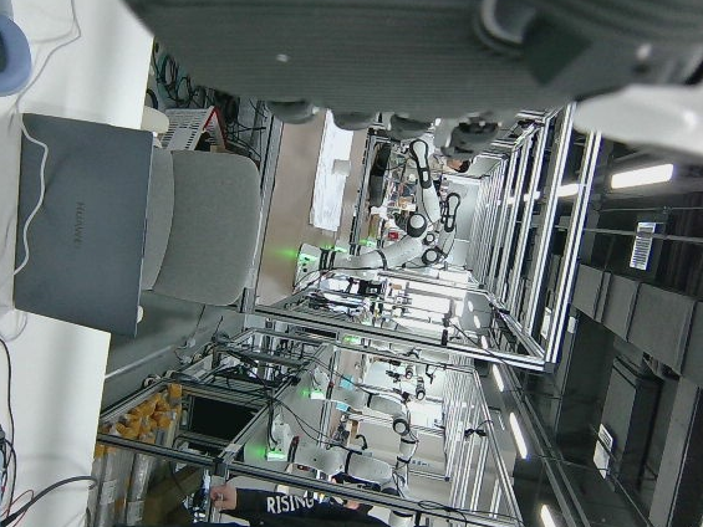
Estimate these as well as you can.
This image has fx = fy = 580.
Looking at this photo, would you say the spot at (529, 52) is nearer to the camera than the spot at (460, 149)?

yes

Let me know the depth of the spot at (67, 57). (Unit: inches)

Close to 35.6 in.

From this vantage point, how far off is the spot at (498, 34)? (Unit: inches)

Approximately 3.4 in.

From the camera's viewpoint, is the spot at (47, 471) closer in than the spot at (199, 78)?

no

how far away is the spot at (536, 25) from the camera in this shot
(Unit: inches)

Depth: 3.2 in.

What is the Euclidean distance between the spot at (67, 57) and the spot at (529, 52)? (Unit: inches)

The distance is about 39.0 in.

